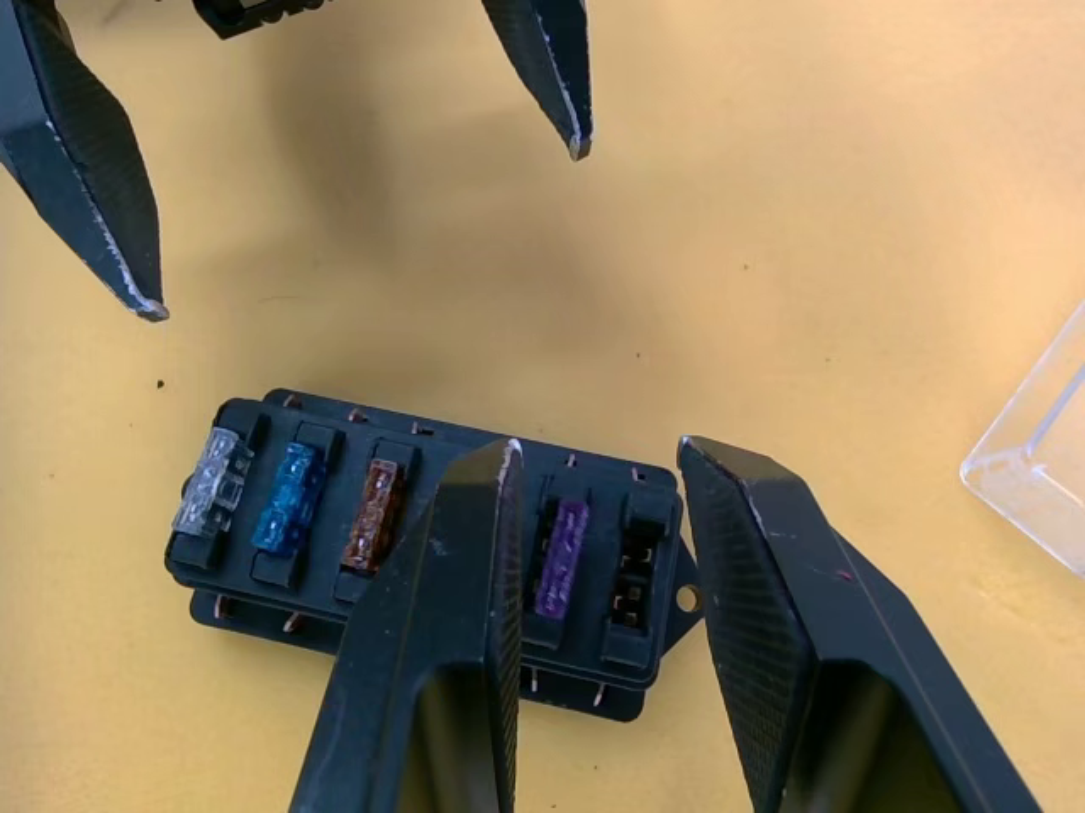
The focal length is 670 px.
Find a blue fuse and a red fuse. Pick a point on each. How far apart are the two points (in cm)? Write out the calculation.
Blue fuse: pixel (283, 520), depth ≈ 12.2 cm
Red fuse: pixel (370, 532), depth ≈ 12.2 cm
Offset across the image ≈ 1.6 cm
Depth offset = 12.2 - 12.2 = 0.0 cm
Total distance = sqrt(offset across the image^2 + depth offset^2) = sqrt(1.6^2 + 0.0^2) = 1.6 cm
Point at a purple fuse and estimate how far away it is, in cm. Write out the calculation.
Location: (567, 541)
Edge pixels: (548, 617), (575, 502)
Size in pixels = sqrt((575 - 548)^2 + (617 - 502)^2) = 118 px
Real size ≈ 2.1 cm
Depth = focal length * real size / size in pixels = 670 * 2.1 / 118 = 11.9 cm
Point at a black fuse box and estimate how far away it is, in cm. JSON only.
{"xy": [589, 661], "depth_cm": 11.9}
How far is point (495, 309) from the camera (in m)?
0.164
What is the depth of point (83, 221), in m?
0.098
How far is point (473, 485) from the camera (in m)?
0.078
